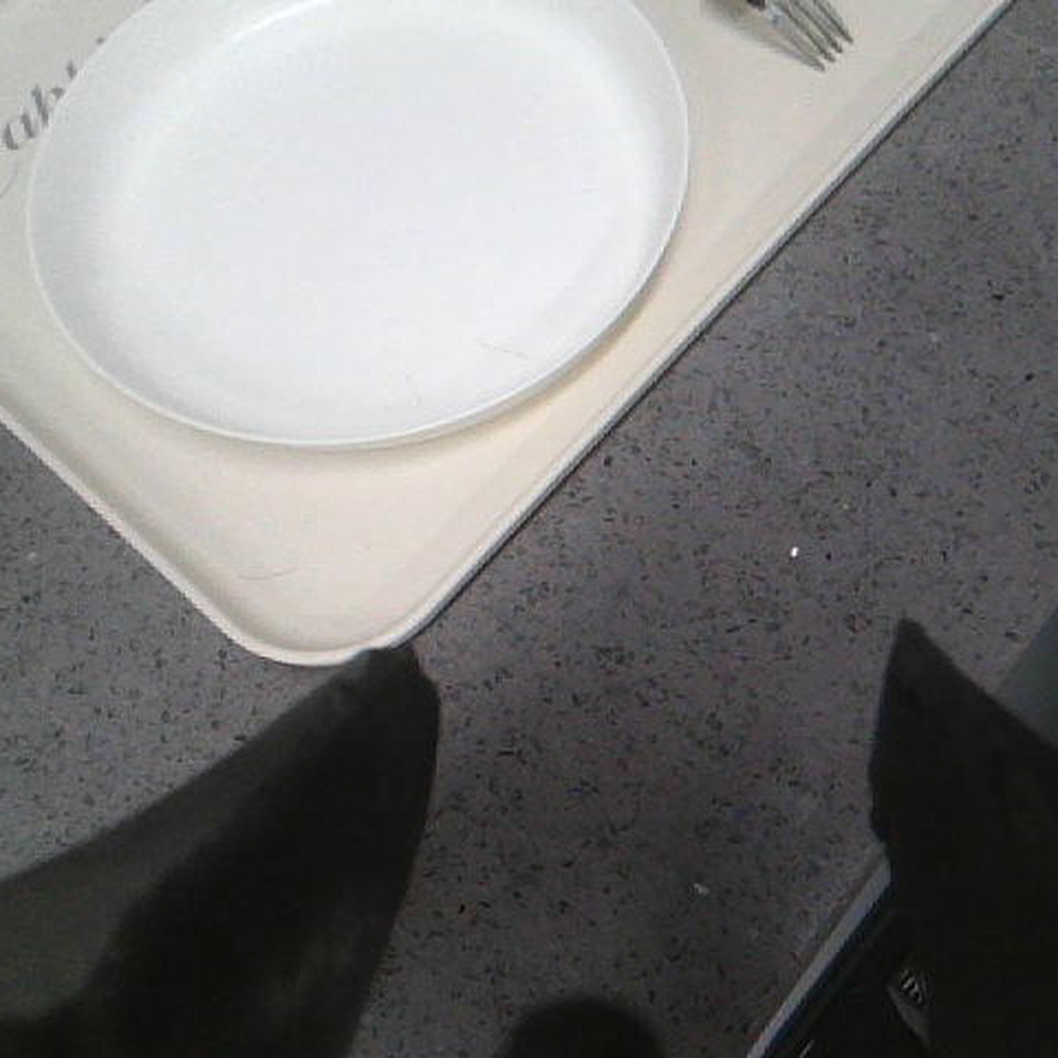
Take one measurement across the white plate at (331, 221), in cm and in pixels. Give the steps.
Real size ≈ 17.6 cm
Edge pixels: (29, 223), (673, 223)
Size in the image = 673 - 29 = 644 px
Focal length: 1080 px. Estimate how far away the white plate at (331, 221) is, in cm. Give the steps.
Distance = focal length × real size / size in the image = 1080 × 17.6 / 644 = 29.5 cm
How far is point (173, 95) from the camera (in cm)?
33.5
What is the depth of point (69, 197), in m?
0.31
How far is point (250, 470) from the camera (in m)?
0.28
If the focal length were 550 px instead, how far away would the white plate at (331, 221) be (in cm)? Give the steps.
Distance = focal length × real size / size in the image = 550 × 17.6 / 644 = 15.0 cm
